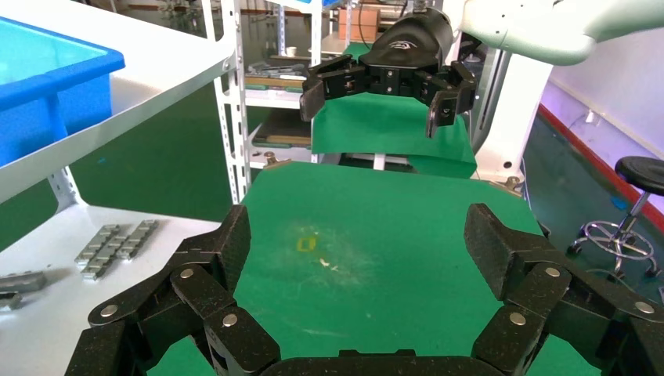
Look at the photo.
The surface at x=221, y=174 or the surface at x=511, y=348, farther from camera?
the surface at x=221, y=174
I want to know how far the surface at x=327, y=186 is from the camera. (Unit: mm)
709 mm
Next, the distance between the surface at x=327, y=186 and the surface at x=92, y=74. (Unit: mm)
470 mm
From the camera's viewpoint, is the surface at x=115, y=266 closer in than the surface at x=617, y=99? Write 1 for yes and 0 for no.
1
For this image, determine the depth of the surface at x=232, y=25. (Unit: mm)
584 mm
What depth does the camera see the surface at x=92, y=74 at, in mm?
293 mm
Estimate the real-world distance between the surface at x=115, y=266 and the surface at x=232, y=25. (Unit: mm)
477 mm
